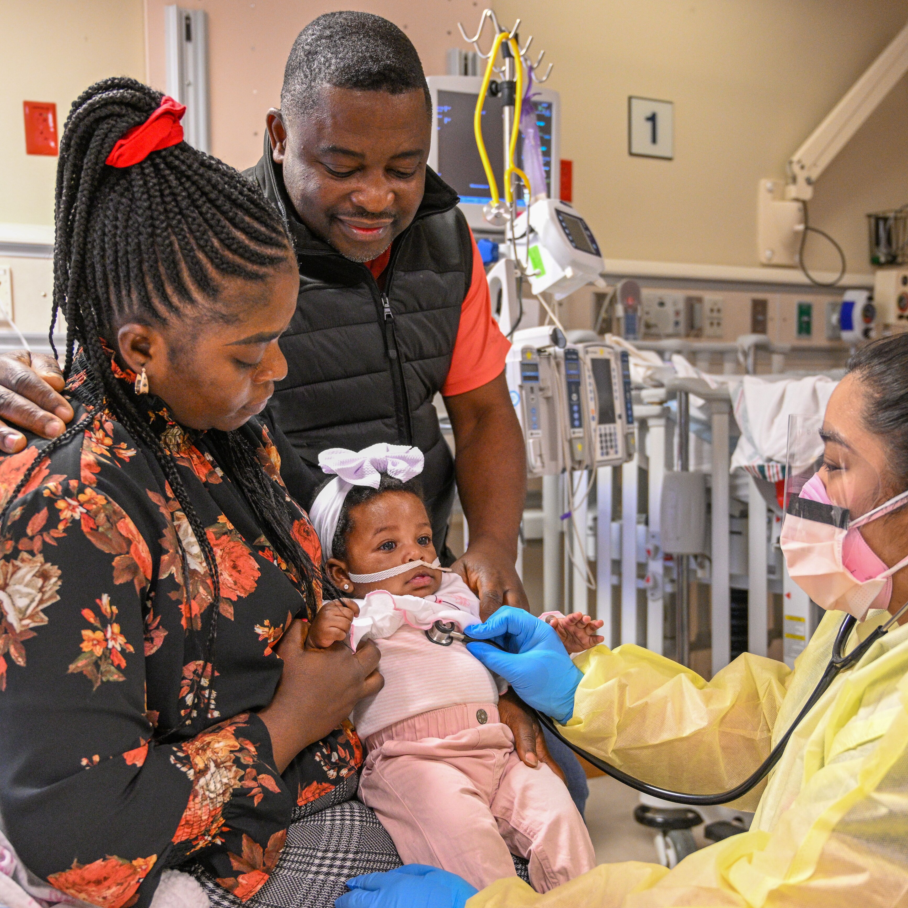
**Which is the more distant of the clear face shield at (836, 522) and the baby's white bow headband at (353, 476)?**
The baby's white bow headband sits farther back.

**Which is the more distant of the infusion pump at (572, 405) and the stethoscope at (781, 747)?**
The infusion pump sits farther back.

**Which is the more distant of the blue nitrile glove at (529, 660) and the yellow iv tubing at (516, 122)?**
The yellow iv tubing sits farther back.

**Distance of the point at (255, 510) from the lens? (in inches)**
Around 51.4 in.

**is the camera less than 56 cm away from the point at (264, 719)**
No

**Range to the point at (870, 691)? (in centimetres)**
Around 120.0 cm.

